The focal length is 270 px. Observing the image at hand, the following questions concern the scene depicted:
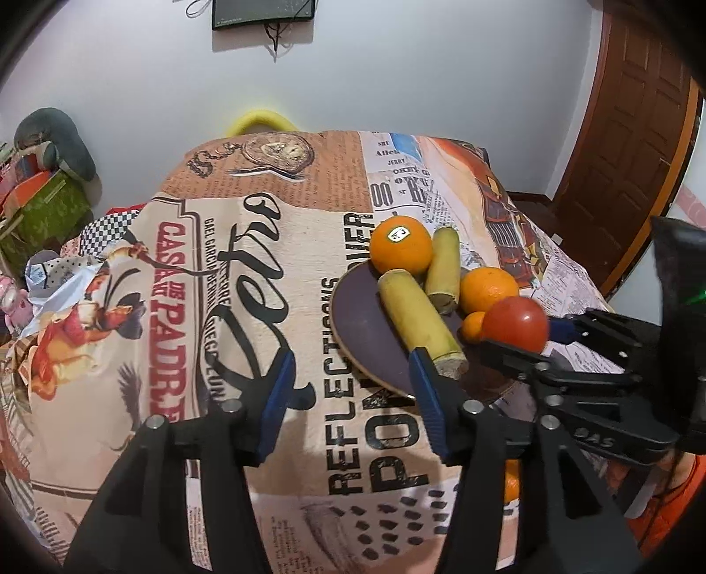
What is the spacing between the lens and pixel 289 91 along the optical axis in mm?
917

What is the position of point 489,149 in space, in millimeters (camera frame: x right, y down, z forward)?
(827, -828, 1362)

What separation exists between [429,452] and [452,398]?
12.5 cm

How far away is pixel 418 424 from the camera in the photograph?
0.608ft

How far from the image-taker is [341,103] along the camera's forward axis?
40.01 inches

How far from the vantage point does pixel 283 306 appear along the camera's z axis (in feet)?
0.83

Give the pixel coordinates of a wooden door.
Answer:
(640, 133)

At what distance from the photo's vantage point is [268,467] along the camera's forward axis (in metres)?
0.15

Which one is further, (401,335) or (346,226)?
(346,226)

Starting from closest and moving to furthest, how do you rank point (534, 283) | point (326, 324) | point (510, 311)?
point (510, 311) → point (326, 324) → point (534, 283)

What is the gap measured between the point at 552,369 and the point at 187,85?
1332mm

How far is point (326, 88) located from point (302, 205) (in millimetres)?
943

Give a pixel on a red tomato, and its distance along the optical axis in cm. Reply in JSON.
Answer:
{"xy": [515, 322], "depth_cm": 14.4}

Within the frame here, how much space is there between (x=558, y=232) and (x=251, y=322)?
2098 millimetres

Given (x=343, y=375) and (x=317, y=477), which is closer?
(x=317, y=477)

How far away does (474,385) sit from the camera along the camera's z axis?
0.19 metres

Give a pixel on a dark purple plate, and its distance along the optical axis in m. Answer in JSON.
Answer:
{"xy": [366, 327], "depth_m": 0.230}

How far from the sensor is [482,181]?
1.475 feet

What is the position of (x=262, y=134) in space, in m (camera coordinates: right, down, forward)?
(-0.172, -0.283, 0.437)

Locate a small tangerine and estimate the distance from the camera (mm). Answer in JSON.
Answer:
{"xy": [473, 327], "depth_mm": 217}

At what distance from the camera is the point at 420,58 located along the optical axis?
0.90 meters
